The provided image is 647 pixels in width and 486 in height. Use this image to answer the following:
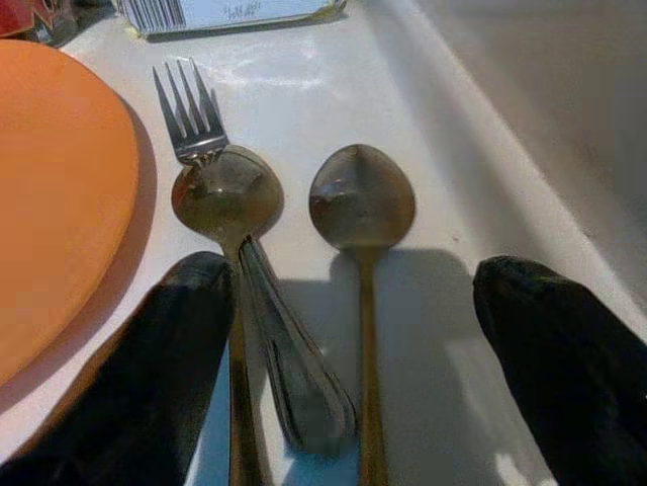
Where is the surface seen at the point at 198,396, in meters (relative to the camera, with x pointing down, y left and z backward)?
(0.030, 0.024, -0.077)

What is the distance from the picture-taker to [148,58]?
24.1 cm

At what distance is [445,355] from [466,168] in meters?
0.068

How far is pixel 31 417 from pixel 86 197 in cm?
7.6

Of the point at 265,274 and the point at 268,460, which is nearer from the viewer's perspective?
the point at 268,460

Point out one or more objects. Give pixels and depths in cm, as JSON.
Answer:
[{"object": "spoon", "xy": [227, 203], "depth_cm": 15.6}, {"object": "fork", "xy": [193, 122], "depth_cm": 19.0}]

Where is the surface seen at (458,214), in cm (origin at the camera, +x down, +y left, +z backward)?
(-0.9, -4.8, -14.8)

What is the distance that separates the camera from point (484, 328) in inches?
3.85

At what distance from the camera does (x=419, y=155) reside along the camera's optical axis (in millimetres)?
173

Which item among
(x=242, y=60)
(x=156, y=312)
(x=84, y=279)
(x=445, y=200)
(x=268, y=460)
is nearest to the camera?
(x=156, y=312)

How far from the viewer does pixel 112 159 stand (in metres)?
0.162

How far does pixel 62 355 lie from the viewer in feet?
0.378

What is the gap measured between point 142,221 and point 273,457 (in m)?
0.096

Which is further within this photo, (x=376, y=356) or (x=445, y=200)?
(x=445, y=200)

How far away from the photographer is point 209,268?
8.9cm

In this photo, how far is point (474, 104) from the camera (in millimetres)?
149

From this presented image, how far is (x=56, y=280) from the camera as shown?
0.124 meters

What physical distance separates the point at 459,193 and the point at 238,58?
16.0 cm
